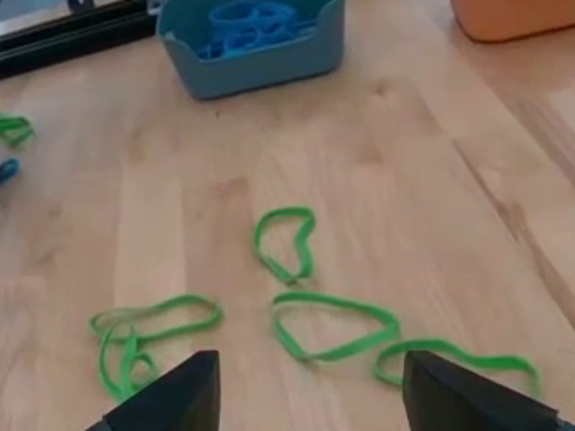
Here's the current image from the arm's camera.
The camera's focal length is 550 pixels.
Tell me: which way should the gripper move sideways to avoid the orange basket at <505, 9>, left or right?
left
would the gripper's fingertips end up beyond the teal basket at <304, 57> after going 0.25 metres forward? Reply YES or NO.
NO
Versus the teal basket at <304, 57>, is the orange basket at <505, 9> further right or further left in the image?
right
